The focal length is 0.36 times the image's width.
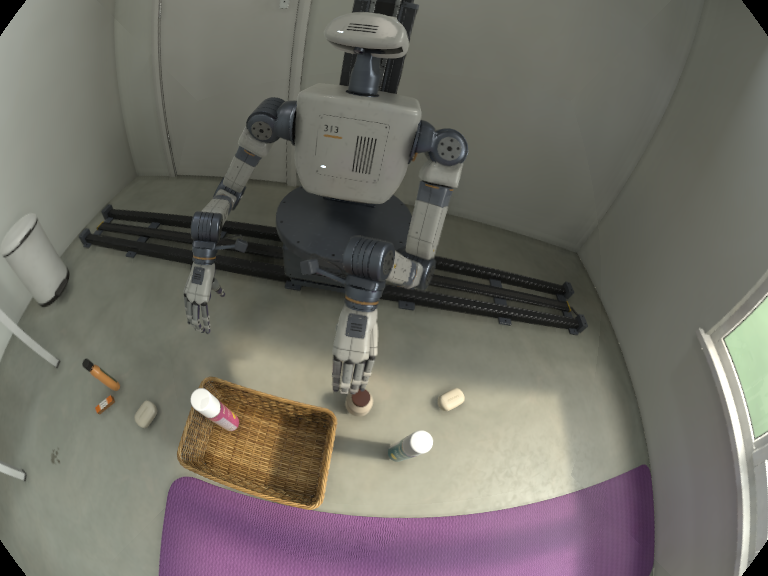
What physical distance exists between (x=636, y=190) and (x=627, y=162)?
168 mm

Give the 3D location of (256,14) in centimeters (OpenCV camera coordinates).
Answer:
(-55.0, -117.9, 67.8)

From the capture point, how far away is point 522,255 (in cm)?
137.8

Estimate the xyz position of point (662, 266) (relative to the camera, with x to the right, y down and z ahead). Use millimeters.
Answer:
(1376, -106, 868)

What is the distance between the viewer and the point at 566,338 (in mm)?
1053

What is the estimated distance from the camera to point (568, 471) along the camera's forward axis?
0.66 metres

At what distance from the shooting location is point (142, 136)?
1053 millimetres

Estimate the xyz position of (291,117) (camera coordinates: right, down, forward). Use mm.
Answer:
(-210, -386, 521)

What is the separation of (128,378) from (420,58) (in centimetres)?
160.4

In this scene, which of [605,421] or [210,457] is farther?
[605,421]

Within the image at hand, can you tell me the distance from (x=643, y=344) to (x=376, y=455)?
1361 millimetres

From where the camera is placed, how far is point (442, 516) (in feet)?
1.83

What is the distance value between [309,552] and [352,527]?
133mm

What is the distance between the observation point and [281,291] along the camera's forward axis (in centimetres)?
93.4

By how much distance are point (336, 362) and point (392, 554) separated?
55.3cm

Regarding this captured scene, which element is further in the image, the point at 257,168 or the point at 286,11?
the point at 257,168

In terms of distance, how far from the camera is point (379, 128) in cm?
53.6

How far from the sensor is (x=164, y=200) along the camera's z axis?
1.14m

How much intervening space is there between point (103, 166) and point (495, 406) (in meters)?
2.33

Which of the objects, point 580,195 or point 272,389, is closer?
point 272,389

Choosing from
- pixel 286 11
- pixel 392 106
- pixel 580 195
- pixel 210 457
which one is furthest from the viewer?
pixel 580 195

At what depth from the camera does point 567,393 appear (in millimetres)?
869

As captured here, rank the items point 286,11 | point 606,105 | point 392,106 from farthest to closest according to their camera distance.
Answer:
point 606,105, point 286,11, point 392,106
